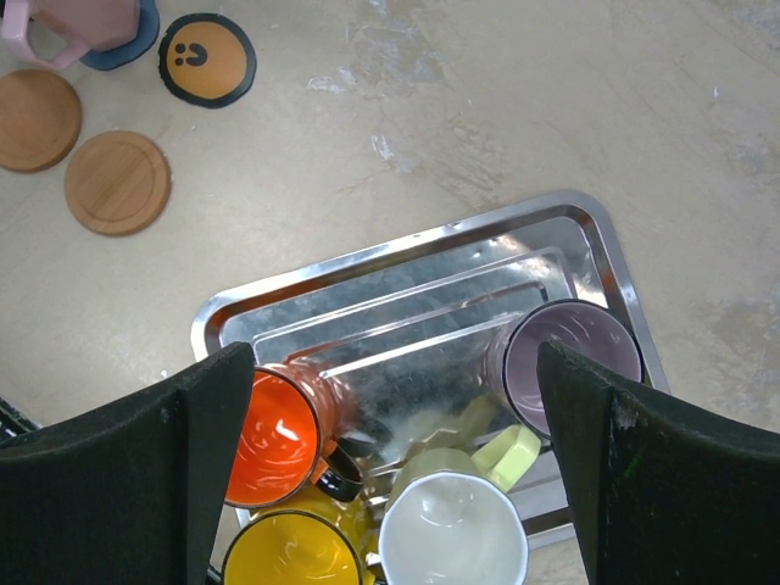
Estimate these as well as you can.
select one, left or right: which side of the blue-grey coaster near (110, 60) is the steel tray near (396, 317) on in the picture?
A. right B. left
A
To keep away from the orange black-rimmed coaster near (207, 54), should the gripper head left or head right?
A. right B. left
A
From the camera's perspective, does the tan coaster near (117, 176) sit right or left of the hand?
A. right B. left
B
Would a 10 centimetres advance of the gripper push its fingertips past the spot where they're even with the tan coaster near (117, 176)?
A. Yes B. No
B
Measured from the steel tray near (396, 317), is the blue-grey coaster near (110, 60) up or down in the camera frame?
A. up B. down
A
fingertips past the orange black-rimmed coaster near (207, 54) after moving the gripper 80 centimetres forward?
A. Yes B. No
A
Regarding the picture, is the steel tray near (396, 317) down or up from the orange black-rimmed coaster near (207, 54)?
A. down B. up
A
